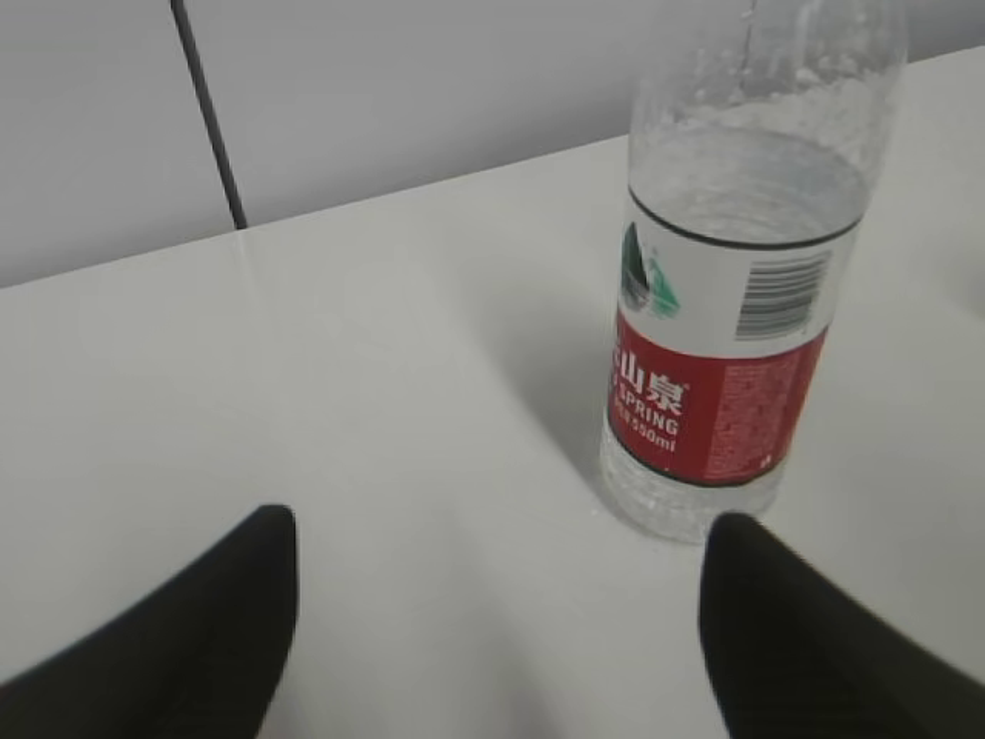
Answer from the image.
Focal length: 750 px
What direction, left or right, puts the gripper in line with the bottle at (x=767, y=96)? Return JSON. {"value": "right"}
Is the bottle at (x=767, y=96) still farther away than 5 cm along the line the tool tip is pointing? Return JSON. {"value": true}
